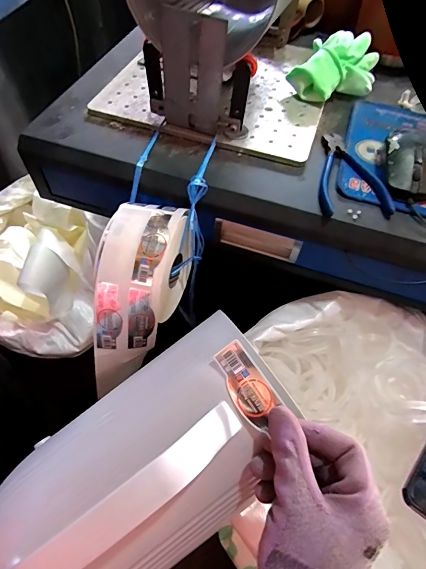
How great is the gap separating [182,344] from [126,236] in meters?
0.132

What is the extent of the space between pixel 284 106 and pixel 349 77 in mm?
100

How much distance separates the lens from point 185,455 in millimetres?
239

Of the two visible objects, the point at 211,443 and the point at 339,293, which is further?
the point at 339,293

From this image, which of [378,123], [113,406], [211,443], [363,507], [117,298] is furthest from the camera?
[378,123]

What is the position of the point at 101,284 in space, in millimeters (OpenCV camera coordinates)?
(-119, 0, 375)

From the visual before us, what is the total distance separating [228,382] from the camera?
0.281 metres

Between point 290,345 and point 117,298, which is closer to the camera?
point 117,298

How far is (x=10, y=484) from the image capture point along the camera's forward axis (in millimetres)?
317

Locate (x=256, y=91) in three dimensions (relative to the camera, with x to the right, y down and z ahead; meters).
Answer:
(0.063, -0.276, 0.504)

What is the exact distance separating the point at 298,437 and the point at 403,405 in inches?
8.49

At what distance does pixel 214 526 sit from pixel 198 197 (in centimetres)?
32.2

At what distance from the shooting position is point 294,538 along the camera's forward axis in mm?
218

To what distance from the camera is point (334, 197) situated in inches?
15.76

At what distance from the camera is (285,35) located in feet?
1.857

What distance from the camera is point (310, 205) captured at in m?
0.391

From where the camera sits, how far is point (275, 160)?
0.435m

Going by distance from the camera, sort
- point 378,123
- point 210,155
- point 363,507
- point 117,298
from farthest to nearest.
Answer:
point 378,123, point 210,155, point 117,298, point 363,507

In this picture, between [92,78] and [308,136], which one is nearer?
[308,136]

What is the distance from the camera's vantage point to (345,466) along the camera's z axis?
0.786 ft

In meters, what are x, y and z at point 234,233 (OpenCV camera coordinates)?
(0.027, -0.063, 0.440)

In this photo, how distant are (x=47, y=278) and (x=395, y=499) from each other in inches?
21.17

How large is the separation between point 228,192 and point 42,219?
0.441m
